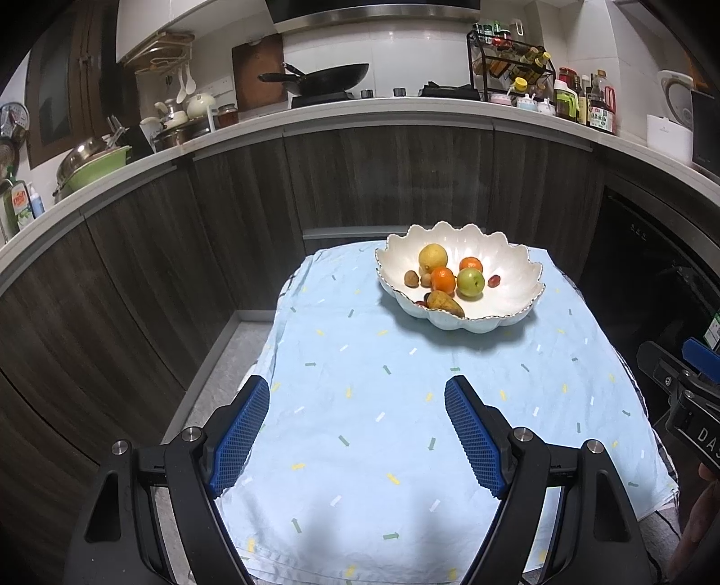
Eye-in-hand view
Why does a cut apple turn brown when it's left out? Enzymes in the apple react with oxygen in the air and form brown pigments.
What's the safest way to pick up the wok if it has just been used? By its handle, keeping it level
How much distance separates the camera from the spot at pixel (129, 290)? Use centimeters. Around 56.0 centimeters.
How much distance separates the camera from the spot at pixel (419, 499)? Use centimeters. Around 21.5 centimeters.
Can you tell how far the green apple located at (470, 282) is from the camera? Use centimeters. Around 41.1 centimeters.
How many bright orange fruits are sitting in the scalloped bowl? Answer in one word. Two
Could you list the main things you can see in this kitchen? There is a scalloped white bowl of fruit on a light blue cloth, dark wood-look cabinets, a black wok, bottles, a spice rack and a green basin.
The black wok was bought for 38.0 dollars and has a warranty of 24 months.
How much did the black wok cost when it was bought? The black wok cost 38.0 dollars.
